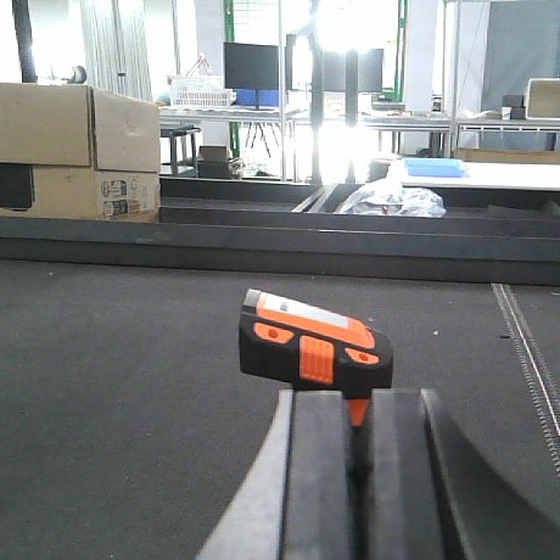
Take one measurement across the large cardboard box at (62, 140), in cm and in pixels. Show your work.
Physical span ≈ 22.1 cm
Edge pixels: (60, 216), (64, 86)
Span in pixels = √((64 - 60)² + (216 - 86)²) = 130 px
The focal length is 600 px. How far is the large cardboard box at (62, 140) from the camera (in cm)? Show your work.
Depth = focal length · physical span / span in pixels = 600 · 22.1 / 130 = 102.0 cm
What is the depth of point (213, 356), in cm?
71.4
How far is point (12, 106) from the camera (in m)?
1.013
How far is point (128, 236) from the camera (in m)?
1.028
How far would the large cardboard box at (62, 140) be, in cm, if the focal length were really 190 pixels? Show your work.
Depth = focal length · physical span / span in pixels = 190 · 22.1 / 130 = 32.3 cm
